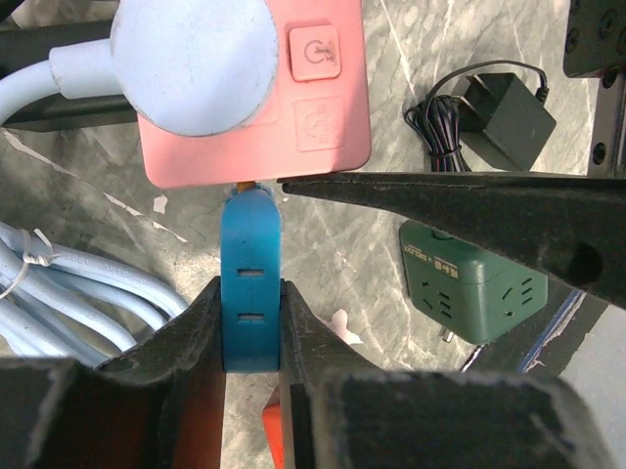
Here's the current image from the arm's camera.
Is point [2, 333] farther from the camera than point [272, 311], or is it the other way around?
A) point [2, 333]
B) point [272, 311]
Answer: A
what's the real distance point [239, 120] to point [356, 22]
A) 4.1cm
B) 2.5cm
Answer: A
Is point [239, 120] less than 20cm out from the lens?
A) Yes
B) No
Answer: A
